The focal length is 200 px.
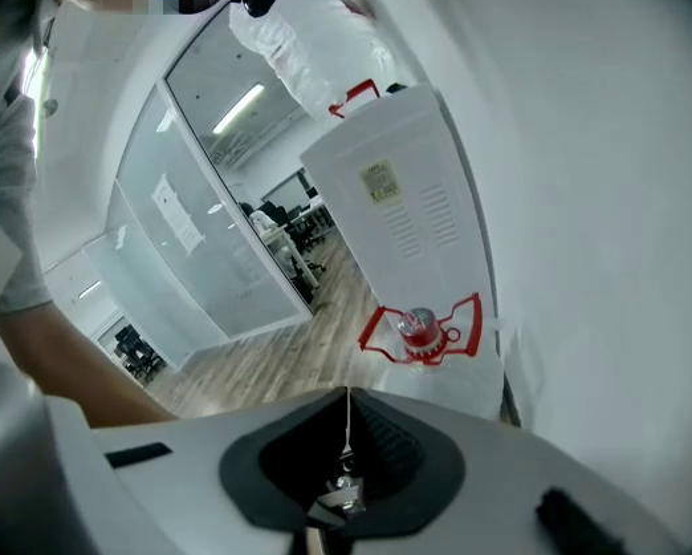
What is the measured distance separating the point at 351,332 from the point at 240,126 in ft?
14.379

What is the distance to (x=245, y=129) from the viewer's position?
328.6cm

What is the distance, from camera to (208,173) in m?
1.192

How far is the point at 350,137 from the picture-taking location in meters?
0.330

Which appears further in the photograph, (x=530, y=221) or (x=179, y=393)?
(x=179, y=393)

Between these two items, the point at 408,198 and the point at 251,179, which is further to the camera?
the point at 251,179

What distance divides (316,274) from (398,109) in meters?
2.469

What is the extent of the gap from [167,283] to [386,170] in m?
2.759

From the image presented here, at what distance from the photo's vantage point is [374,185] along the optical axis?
36.8 cm

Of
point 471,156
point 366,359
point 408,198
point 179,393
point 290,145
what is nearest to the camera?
point 471,156

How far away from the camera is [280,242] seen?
2.048 meters

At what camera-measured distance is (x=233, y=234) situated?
1.406 metres

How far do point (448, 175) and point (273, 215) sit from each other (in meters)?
2.624

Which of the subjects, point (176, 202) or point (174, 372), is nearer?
point (176, 202)

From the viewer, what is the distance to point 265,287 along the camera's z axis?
1.610m

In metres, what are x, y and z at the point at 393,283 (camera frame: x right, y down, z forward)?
(0.113, 0.014, 0.472)

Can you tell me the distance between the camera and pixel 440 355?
28.8cm

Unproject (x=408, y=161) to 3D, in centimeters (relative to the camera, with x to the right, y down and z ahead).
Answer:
(11.3, -21.2, 33.1)

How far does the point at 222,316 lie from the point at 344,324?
4.922 ft

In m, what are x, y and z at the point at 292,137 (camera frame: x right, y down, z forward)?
(-1.046, -2.748, 3.474)

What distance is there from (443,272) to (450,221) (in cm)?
11.8

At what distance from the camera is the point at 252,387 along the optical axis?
4.079 ft

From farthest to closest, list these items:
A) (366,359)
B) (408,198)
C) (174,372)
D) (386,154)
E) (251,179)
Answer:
(251,179), (174,372), (366,359), (408,198), (386,154)
